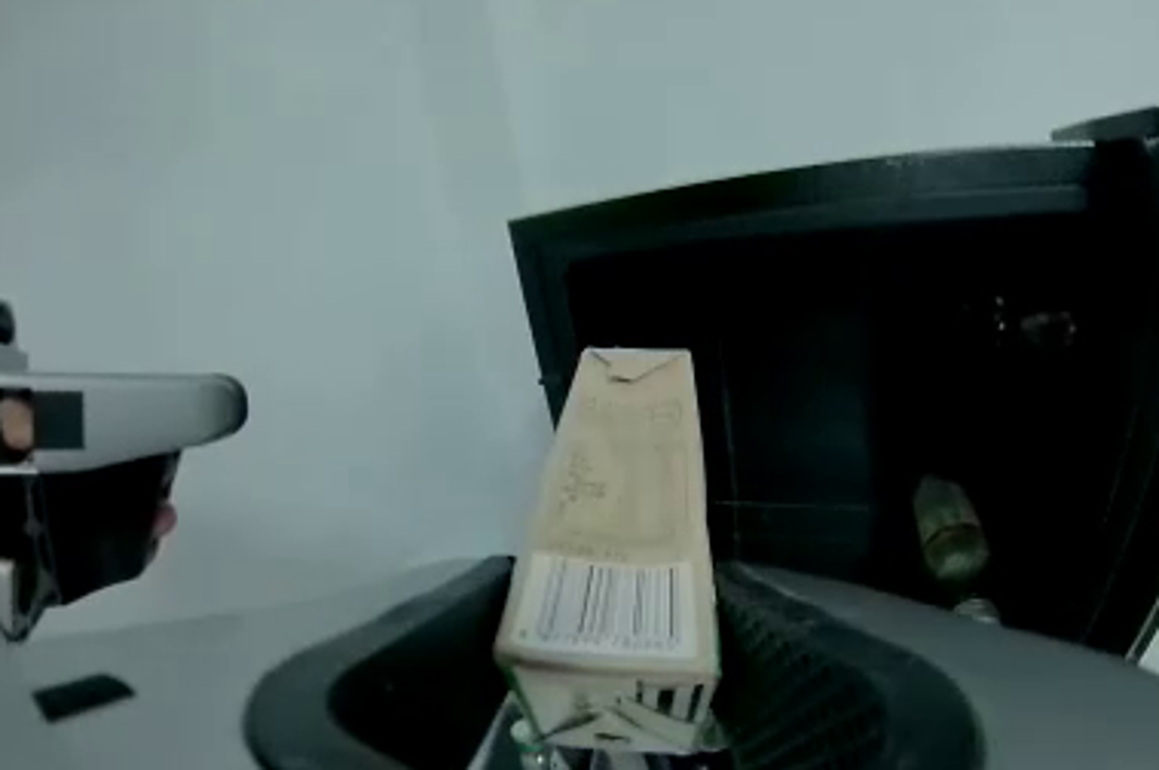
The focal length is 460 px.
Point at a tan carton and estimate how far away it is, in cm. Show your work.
Location: (619, 511)
Edges: (520, 555), (710, 548)
Size in the image = √((710 − 520)² + (555 − 548)²) = 190 px
Real size ≈ 4.0 cm
Depth = focal length × real size / size in the image = 460 × 4.0 / 190 = 9.7 cm
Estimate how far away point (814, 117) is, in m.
0.487
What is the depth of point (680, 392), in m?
0.128
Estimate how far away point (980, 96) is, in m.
0.398
